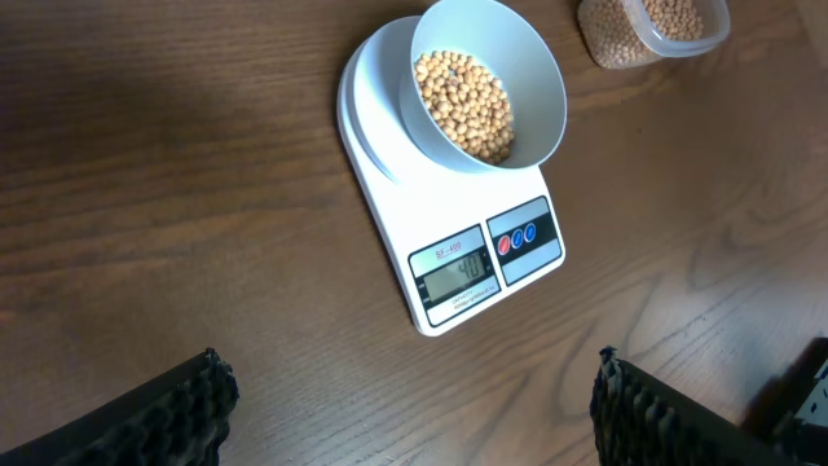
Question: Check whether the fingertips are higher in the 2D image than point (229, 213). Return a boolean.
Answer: false

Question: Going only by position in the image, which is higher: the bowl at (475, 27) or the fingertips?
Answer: the bowl at (475, 27)

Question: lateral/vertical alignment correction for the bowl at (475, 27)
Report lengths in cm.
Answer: right: 4.1; up: 7.2

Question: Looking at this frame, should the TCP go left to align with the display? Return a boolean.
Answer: false

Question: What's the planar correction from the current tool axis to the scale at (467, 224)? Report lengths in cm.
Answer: right: 3.8; down: 6.1

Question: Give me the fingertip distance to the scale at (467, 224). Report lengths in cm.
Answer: 22.8

